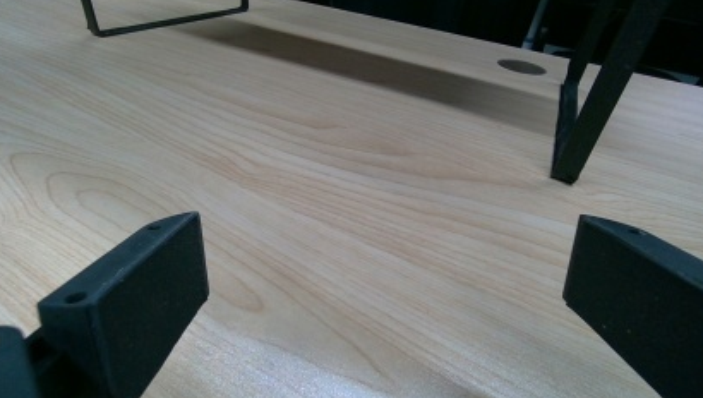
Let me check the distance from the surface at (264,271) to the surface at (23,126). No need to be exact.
25 cm
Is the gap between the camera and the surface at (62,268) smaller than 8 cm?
No
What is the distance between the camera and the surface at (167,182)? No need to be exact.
25 cm
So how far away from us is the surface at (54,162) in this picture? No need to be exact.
26 cm
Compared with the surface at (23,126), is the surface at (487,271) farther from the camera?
No
